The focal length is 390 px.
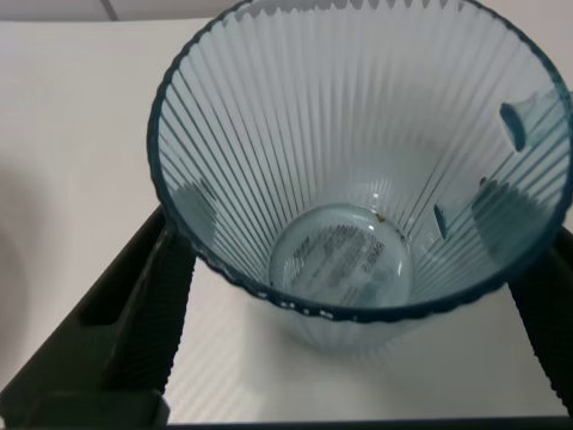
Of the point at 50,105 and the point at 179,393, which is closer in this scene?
the point at 179,393

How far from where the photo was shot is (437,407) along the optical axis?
0.147 m

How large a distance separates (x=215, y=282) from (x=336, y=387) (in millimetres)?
70

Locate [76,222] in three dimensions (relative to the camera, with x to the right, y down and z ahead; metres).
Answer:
(-0.106, 0.004, 0.203)

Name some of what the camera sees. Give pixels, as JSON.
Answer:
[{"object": "cup", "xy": [362, 179]}]

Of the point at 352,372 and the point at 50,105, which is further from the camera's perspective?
the point at 50,105

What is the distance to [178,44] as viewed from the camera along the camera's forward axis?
0.256 meters

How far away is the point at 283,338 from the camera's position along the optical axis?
166 mm

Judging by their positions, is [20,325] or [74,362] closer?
[74,362]

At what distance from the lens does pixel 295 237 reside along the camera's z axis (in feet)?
0.539

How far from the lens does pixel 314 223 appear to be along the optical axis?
16.6 centimetres

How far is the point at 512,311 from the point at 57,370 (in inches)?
6.49

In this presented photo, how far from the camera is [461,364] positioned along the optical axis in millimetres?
153

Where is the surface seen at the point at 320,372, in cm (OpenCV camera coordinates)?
(1.4, 6.5, 15.8)

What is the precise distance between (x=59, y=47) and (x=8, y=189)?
111 mm

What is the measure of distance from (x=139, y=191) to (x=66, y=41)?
142mm

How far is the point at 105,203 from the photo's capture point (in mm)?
207

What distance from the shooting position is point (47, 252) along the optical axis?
0.647ft
